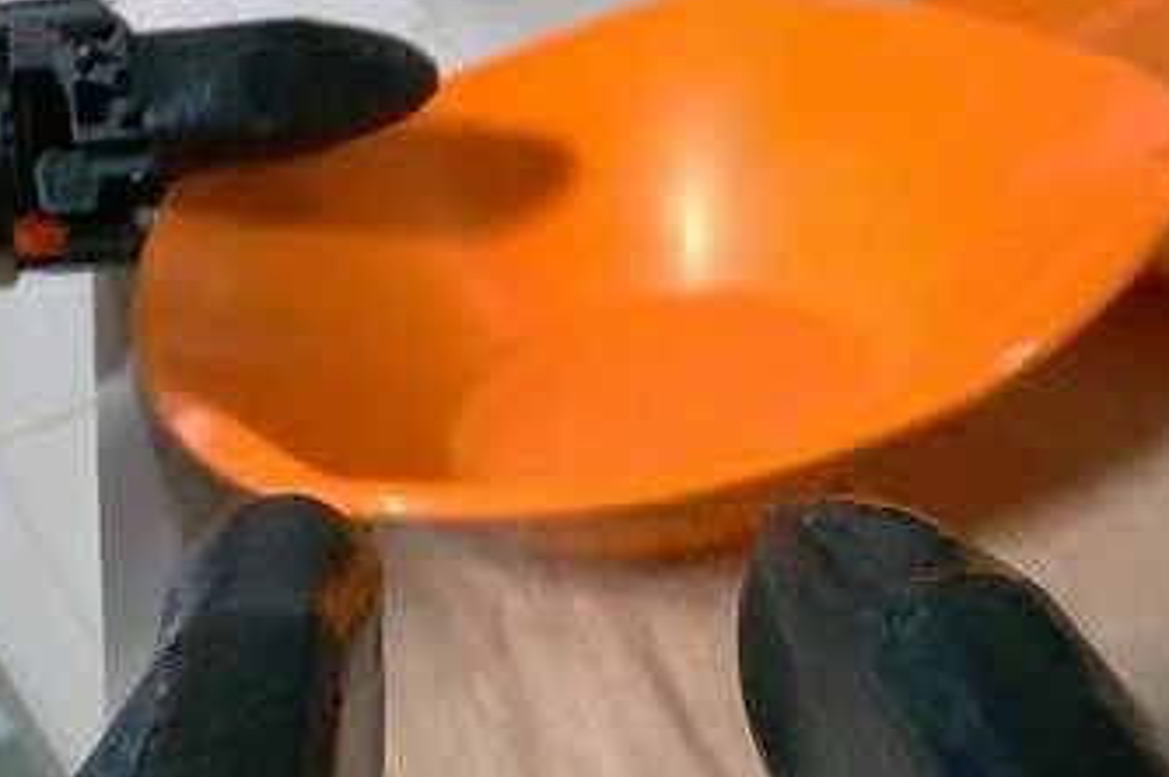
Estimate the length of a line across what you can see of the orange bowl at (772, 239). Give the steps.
Actual size ≈ 17.5 cm
Edges: (207, 462), (1161, 87)
Size in the image = √((1161 - 207)² + (462 - 87)²) = 1025 px
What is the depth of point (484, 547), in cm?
27.2
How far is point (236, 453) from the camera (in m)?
0.238
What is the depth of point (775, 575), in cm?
9.5
